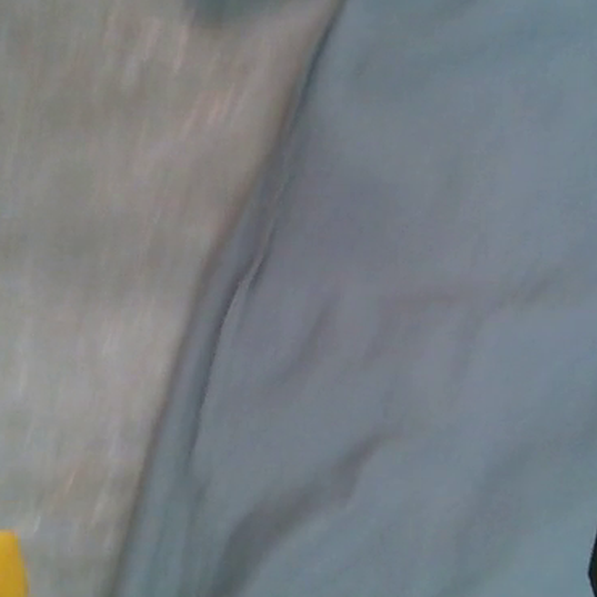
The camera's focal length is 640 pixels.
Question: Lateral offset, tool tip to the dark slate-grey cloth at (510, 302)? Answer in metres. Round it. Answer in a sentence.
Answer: The arm's lateral step to align the jaws with the dark slate-grey cloth at (510, 302) is 0.10 metres to the right.

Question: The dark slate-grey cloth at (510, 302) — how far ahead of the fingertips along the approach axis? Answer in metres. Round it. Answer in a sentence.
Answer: To be level with the dark slate-grey cloth at (510, 302), the gripper must still advance 0.20 metres.

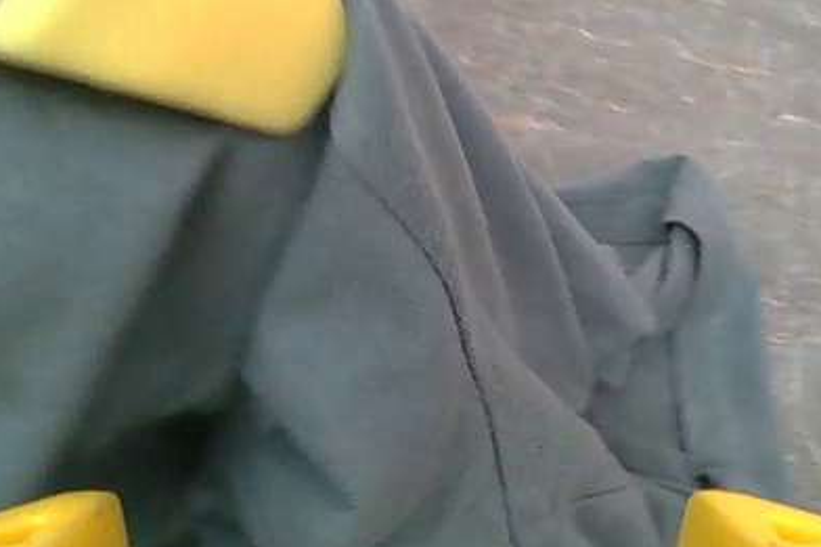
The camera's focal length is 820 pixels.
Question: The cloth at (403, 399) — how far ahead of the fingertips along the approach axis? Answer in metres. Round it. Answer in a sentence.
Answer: To be level with the cloth at (403, 399), the gripper must still advance 0.02 metres.

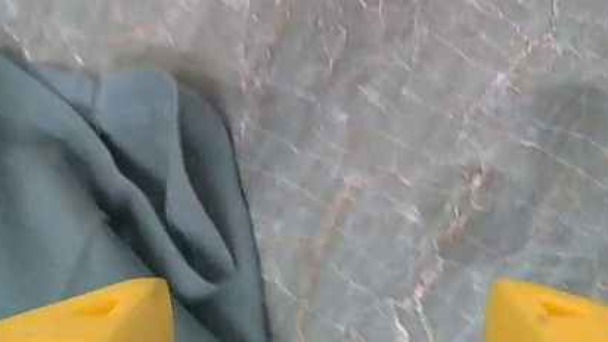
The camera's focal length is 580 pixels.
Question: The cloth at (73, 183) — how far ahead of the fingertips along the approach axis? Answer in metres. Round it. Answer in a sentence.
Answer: To be level with the cloth at (73, 183), the gripper must still advance 0.13 metres.

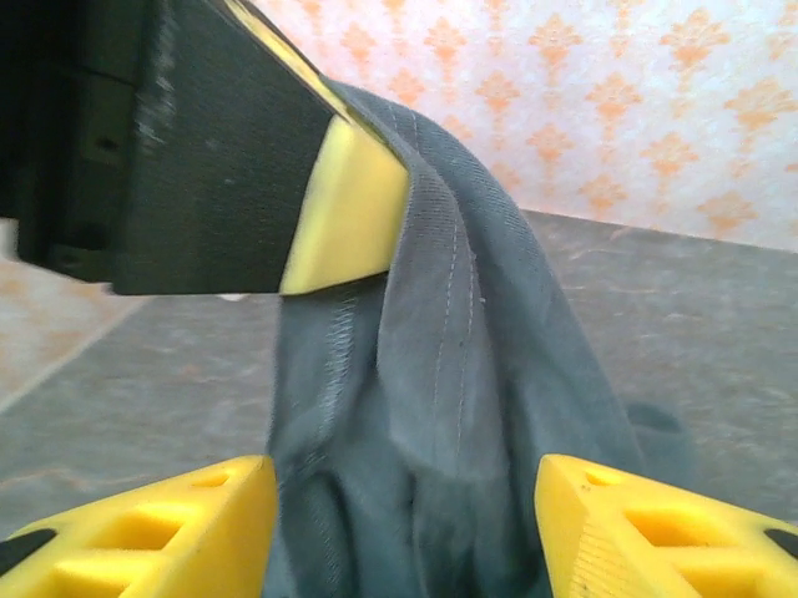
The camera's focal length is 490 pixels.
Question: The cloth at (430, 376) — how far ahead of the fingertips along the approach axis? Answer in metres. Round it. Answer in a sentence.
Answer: To be level with the cloth at (430, 376), the gripper must still advance 0.02 metres.

